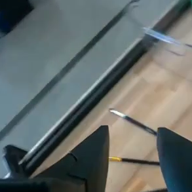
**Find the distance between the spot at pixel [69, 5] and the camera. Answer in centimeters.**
225.2 centimeters

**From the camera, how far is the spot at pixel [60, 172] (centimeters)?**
6.3 centimeters

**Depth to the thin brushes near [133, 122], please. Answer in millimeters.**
340 millimeters

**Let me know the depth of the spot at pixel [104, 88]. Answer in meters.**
0.390 meters

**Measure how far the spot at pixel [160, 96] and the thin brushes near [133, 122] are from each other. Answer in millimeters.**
61 millimeters

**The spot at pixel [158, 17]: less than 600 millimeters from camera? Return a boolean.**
true

